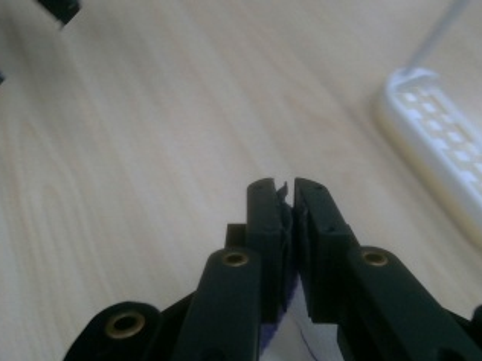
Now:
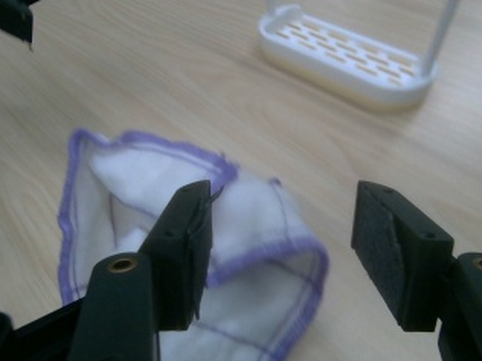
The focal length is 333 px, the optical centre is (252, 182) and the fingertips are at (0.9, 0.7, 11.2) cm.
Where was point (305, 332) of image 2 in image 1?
out of view
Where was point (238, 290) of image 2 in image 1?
out of view
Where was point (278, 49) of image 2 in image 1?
[397, 119]
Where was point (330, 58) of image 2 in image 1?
[449, 158]
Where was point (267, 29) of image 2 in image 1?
[396, 90]
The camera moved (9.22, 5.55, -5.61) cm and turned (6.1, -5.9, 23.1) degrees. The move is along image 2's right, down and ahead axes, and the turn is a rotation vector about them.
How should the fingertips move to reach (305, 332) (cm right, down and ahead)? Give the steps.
Same point in image 1: out of view, so can't triangulate
Estimated depth ≈ 18.2 cm
Right of the camera = (x − centre x) × depth / focal length = (305 − 252) × 18.2 / 333 = 2.9 cm
Down from the camera = (y − centre y) × depth / focal length = (332 − 182) × 18.2 / 333 = 8.2 cm
From the fingertips = (right, down, depth) − fingertips = (2.9, 8.2, 18.2) − (0.9, 0.7, 11.2) = (2.0, 7.5, 7.0) cm
Between the fingers? no
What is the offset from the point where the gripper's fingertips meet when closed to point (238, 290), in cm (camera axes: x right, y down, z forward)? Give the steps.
Same point in image 1: out of view, so can't triangulate
Estimated depth ≈ 17.4 cm
Right of the camera = (x − centre x) × depth / focal length = (238 − 252) × 17.4 / 333 = -0.7 cm
Down from the camera = (y − centre y) × depth / focal length = (290 − 182) × 17.4 / 333 = 5.6 cm
From the fingertips = (right, down, depth) − fingertips = (-0.7, 5.6, 17.4) − (0.9, 0.7, 11.2) = (-1.6, 4.9, 6.2) cm
Between the fingers? no
